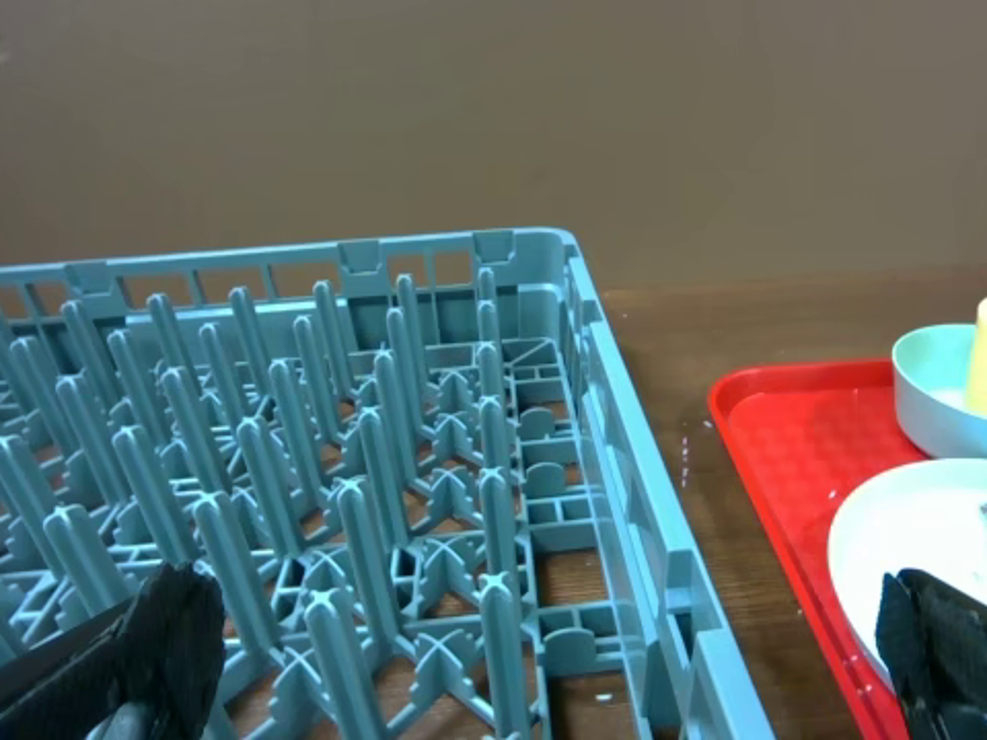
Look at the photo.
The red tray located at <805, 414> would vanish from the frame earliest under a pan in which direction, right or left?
left

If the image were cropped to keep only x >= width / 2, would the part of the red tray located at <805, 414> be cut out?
no

